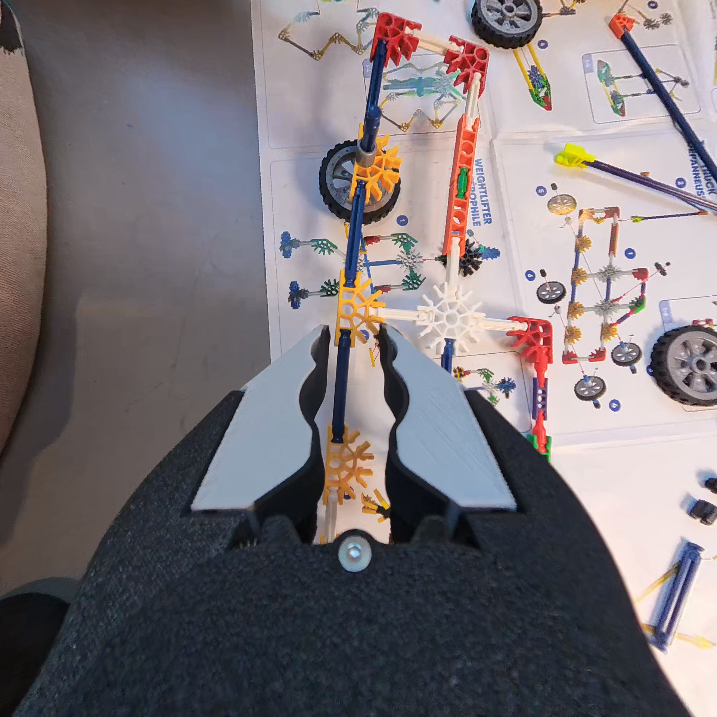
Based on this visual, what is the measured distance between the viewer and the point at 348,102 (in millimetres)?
189

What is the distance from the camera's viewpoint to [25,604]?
13.7 centimetres

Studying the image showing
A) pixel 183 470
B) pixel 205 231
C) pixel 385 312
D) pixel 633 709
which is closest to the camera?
pixel 633 709

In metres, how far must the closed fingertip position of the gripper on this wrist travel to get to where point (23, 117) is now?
0.21

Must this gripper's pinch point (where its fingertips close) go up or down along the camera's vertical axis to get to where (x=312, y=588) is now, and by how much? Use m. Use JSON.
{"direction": "down", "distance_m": 0.051}

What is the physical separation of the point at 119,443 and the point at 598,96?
0.35m

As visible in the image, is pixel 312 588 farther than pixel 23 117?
No

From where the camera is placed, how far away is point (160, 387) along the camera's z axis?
0.16 metres

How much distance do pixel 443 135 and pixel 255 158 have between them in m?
0.12

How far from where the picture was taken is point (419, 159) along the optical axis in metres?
0.19

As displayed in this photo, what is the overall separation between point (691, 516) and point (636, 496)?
0.03 metres

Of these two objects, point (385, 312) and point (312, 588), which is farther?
point (385, 312)

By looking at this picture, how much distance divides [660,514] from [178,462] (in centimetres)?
23.1

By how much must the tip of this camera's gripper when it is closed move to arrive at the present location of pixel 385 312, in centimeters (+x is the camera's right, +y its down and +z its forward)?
(1.3, -0.8, -0.5)

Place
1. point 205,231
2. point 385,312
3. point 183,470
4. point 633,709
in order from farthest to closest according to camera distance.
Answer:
point 205,231 > point 385,312 > point 183,470 > point 633,709

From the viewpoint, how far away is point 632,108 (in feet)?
0.64

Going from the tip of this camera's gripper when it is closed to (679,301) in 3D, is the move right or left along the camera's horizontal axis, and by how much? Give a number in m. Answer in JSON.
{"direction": "right", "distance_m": 0.189}

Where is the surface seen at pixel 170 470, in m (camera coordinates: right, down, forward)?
(-0.044, 0.026, 0.069)

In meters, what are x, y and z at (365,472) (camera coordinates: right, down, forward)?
(0.003, 0.055, 0.146)

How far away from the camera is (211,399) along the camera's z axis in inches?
6.42

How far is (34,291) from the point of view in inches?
6.13

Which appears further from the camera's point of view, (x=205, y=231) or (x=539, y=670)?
(x=205, y=231)

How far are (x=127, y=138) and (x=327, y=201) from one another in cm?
13.1

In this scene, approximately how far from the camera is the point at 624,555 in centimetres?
15.8

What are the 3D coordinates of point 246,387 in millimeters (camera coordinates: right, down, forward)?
(-36, 9, 96)

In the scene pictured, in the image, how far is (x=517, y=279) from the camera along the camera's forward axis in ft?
0.58

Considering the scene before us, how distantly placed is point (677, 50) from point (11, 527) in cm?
48.3
